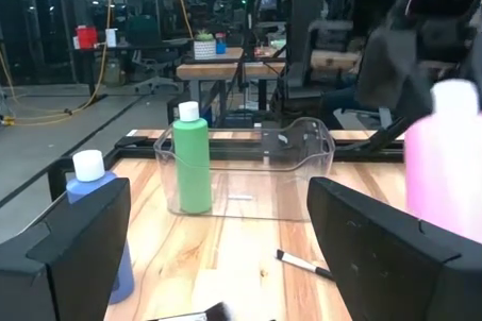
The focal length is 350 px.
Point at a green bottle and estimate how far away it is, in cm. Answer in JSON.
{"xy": [189, 128], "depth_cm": 46.6}
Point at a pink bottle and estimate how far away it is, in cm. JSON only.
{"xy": [464, 181], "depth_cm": 17.4}
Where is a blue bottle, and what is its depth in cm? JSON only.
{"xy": [93, 178], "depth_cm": 32.6}
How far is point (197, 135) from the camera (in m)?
0.47
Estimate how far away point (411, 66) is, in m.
0.24
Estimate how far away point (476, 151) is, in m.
0.18
